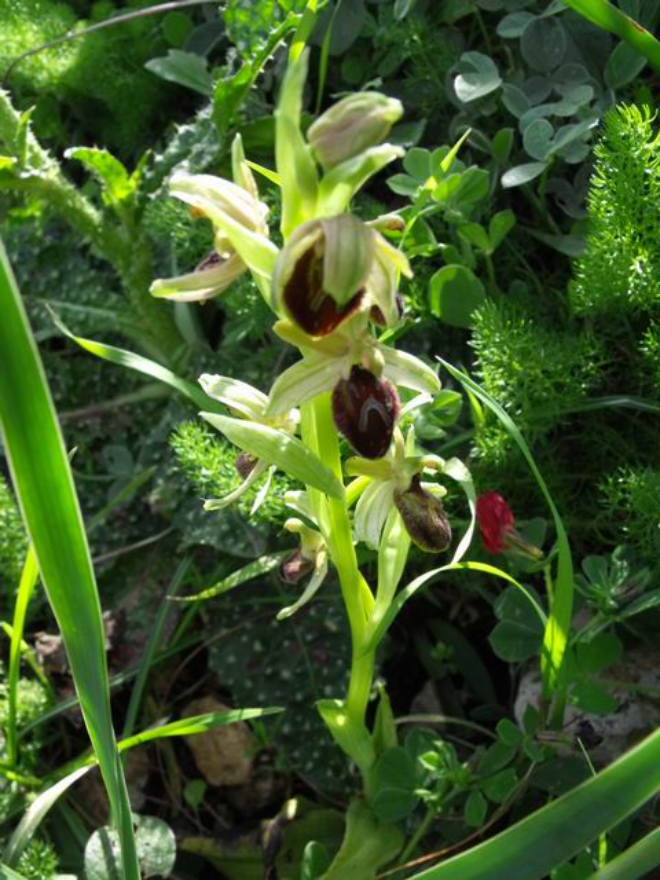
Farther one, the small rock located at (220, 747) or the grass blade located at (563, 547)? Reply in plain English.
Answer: For the small rock located at (220, 747) versus the grass blade located at (563, 547), the deeper object is the small rock.
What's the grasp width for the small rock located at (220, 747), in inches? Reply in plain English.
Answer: Edge to edge, the small rock located at (220, 747) spans 0.7 inches.
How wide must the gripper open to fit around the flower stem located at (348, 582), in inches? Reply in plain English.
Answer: The flower stem located at (348, 582) has a width of 0.2 inches.
